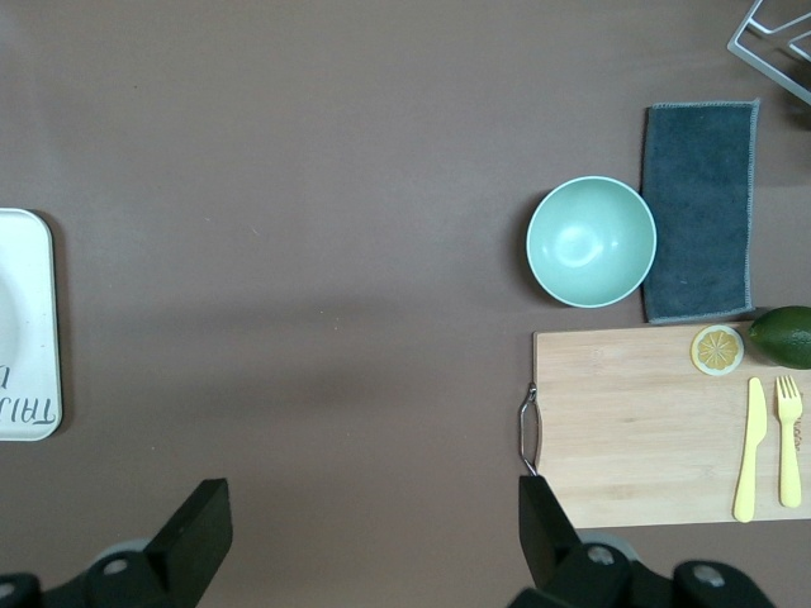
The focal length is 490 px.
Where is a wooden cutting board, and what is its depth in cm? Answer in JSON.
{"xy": [643, 449], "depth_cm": 56.3}
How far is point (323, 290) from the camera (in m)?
0.554
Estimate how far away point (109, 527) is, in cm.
58.4
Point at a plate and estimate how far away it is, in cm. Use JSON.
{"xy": [29, 347], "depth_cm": 55.7}
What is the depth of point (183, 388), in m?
0.566
